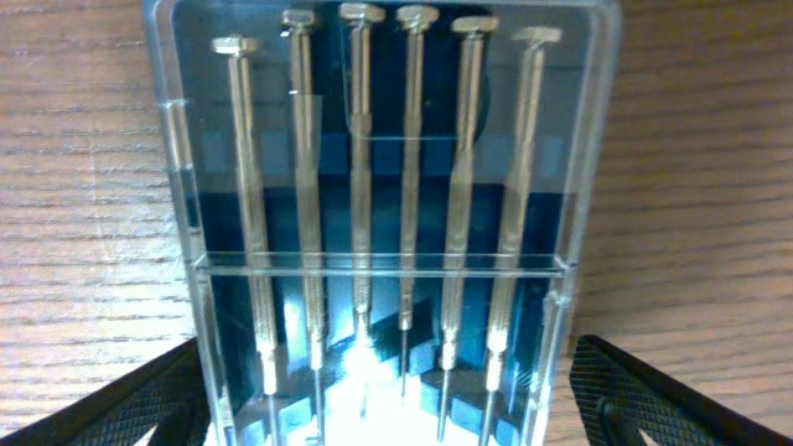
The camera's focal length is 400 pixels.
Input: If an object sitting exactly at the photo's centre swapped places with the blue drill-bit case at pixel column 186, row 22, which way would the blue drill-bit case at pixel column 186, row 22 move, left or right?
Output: right
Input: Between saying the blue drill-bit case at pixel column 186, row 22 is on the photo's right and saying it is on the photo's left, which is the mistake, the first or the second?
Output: the first
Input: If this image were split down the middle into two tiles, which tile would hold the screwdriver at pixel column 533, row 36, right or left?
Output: right
